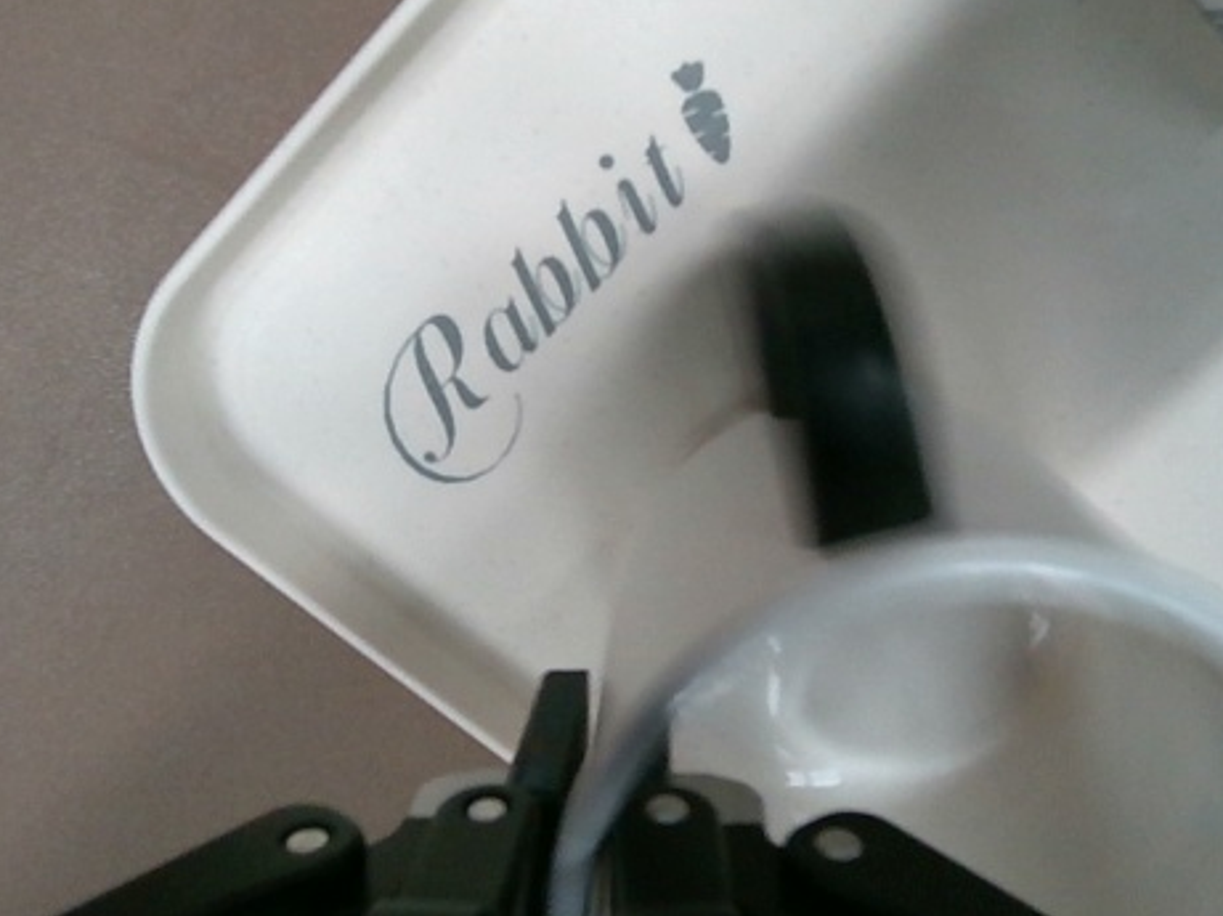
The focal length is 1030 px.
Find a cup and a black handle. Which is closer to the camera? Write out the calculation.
Cup: pixel (1059, 771), depth ≈ 18.4 cm
Black handle: pixel (836, 383), depth ≈ 11.8 cm
Comparison: 11.8 < 18.4
Closer to the camera: black handle
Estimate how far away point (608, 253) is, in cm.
17.7
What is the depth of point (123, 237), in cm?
17.6
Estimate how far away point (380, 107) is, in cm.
16.8
